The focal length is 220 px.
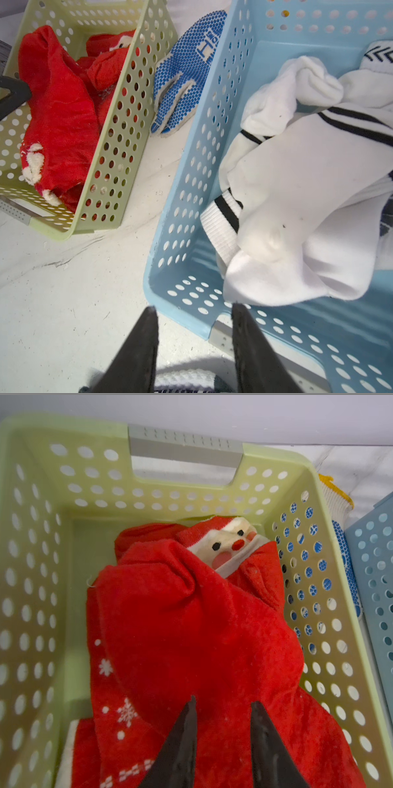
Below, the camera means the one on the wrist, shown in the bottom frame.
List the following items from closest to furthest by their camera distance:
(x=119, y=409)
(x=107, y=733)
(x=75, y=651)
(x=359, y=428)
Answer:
(x=107, y=733)
(x=75, y=651)
(x=119, y=409)
(x=359, y=428)

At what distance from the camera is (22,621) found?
5.32 inches

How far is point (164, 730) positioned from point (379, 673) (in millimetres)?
242

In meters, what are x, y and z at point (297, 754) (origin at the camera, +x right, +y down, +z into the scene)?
(0.058, 0.087, 0.121)

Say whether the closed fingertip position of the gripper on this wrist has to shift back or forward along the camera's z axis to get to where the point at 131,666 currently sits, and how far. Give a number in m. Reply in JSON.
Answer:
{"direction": "forward", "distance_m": 0.027}

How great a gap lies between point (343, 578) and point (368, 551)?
0.123 metres

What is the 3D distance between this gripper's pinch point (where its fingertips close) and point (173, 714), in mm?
35

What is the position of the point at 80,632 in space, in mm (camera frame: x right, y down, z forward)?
(-89, 30, 188)

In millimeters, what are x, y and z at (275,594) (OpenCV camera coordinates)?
(59, 2, 159)

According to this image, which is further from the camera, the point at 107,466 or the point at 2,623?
the point at 107,466

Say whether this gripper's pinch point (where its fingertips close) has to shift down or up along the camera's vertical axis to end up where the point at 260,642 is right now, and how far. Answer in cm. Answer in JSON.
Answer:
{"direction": "up", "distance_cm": 2.2}

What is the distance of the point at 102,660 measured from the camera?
0.155 m

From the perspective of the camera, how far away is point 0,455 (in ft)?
0.420

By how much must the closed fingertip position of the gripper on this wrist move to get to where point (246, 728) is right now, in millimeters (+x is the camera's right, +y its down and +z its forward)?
(13, 19, 20)

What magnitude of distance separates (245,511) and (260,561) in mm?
73

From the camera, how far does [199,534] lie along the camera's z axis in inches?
7.91

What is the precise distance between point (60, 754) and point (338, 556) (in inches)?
9.22

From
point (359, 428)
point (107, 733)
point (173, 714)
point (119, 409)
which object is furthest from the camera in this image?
point (359, 428)

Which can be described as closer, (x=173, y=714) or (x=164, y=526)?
(x=173, y=714)

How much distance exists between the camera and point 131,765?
13.9 cm

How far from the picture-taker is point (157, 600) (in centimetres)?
13.0

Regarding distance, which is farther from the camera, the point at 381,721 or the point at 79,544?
the point at 79,544

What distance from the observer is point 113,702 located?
14.9cm

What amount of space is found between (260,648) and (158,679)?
2.26 inches

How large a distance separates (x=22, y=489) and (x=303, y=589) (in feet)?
0.675

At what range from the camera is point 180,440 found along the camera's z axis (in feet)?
0.497

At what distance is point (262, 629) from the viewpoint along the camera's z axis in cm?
12.8
